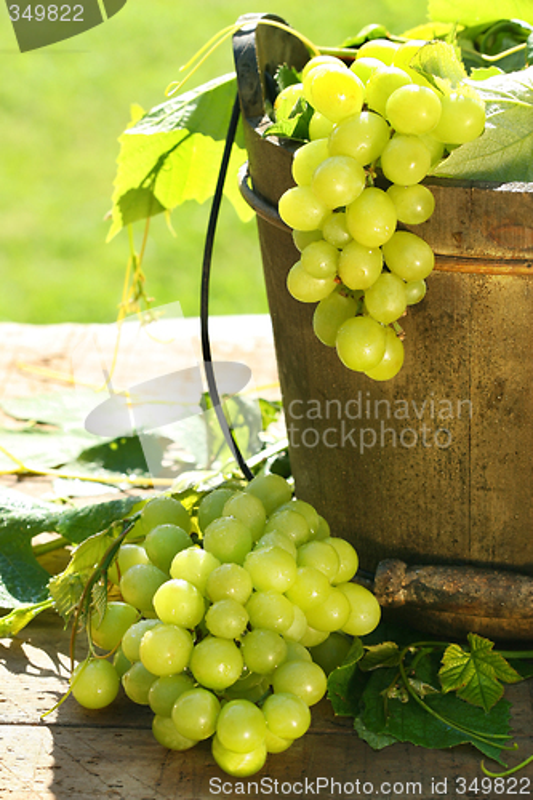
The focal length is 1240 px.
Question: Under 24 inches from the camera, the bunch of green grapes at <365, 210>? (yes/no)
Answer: Yes

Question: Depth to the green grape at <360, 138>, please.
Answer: 17.7 inches

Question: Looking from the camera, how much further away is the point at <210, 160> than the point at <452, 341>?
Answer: 6.2 inches

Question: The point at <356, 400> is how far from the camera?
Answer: 20.9 inches

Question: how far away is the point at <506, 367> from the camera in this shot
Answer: 19.4 inches

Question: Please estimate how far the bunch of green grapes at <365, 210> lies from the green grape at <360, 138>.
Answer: 1.0 inches

